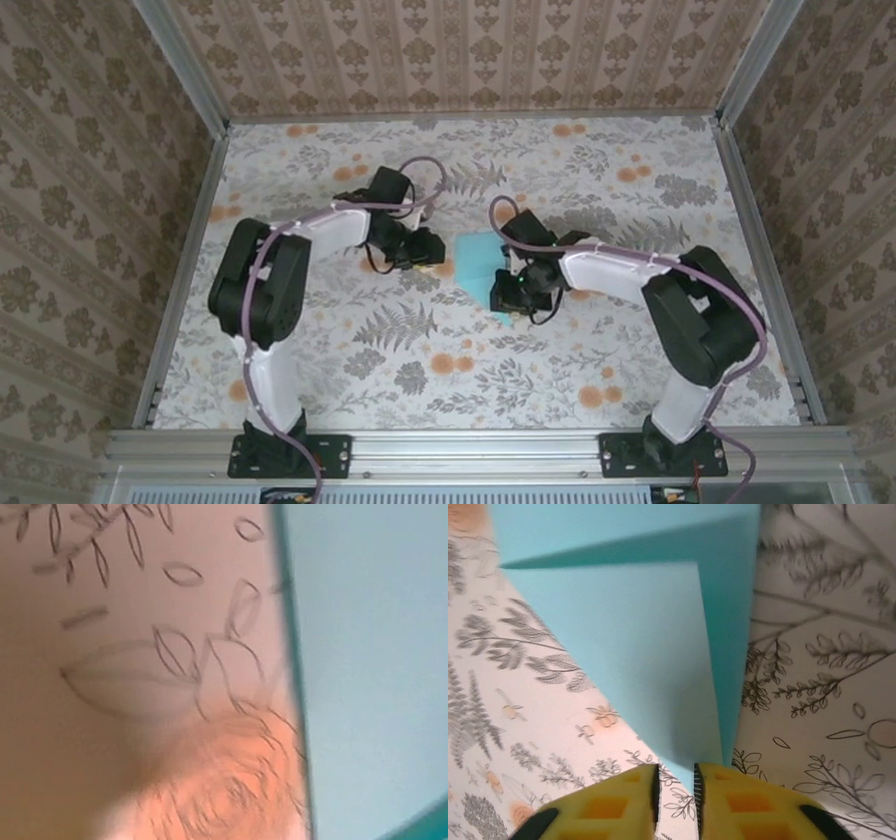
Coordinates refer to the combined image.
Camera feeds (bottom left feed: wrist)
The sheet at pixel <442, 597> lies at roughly 137 millimetres from the camera.
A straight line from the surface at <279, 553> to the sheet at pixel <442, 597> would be 53 millimetres long.
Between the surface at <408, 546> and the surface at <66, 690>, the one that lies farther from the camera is the surface at <408, 546>.
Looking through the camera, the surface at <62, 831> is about 97 millimetres away.
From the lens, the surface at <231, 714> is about 110 millimetres away.
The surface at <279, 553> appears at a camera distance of 108 millimetres.
